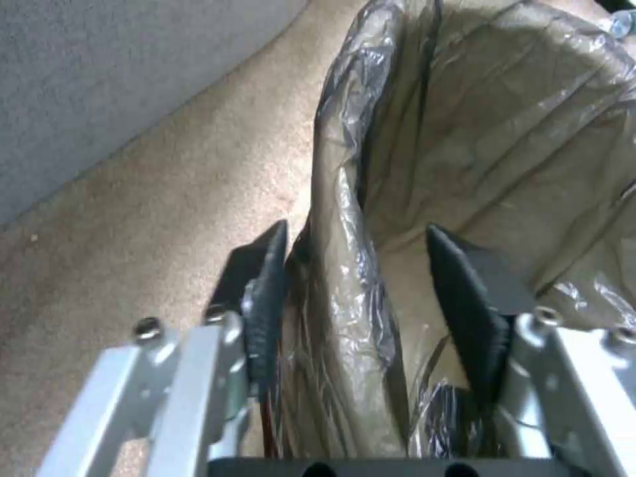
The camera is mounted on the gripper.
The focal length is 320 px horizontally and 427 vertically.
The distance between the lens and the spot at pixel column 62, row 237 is 10.2 in.
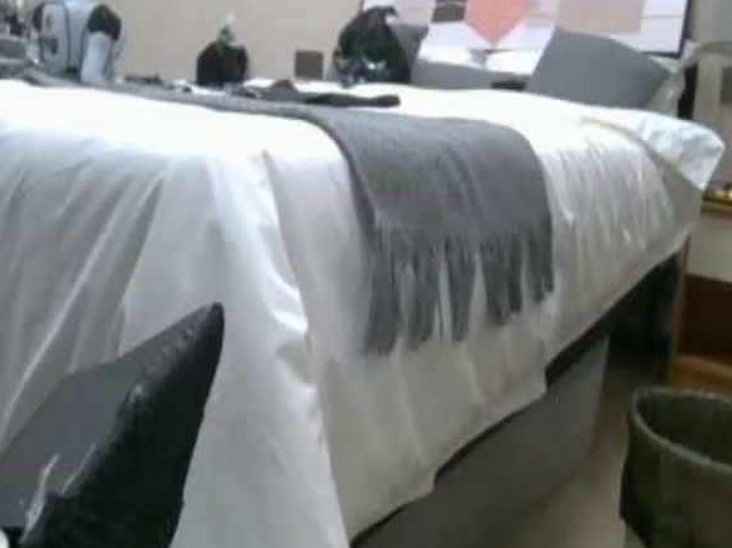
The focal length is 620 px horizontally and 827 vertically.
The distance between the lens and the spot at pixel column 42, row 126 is 22.9 in.
